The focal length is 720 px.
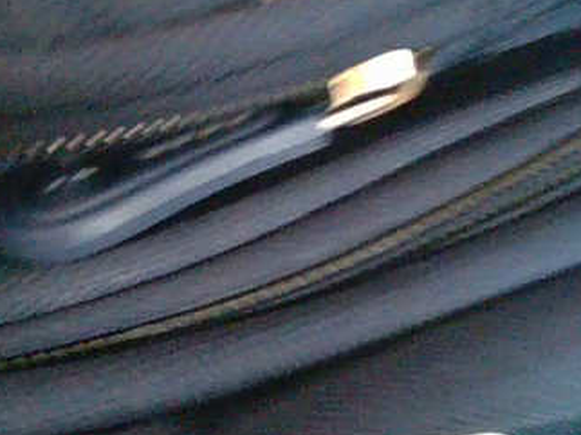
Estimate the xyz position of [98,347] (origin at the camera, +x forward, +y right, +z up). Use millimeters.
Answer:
(72, -20, -13)

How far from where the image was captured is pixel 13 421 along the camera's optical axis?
6.7 centimetres

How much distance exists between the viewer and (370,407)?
2.93 inches

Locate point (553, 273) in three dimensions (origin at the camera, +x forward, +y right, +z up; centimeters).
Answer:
(7.9, 2.9, -0.6)

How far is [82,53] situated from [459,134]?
0.043 meters

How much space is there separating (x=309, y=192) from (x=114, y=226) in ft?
0.070

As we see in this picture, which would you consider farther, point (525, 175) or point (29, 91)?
point (525, 175)

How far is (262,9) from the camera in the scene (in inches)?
2.74

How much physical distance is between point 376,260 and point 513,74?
30mm

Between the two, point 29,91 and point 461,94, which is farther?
point 461,94

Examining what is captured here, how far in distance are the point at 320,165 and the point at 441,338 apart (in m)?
0.023

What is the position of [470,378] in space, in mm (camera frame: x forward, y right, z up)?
(76, 19, -17)

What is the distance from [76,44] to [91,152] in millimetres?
11

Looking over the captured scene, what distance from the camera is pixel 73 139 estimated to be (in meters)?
0.068

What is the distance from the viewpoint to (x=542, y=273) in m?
0.077

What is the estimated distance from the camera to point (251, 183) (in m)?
0.077

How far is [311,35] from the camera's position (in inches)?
2.84

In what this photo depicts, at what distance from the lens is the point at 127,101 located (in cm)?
6.8

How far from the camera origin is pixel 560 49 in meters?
0.090
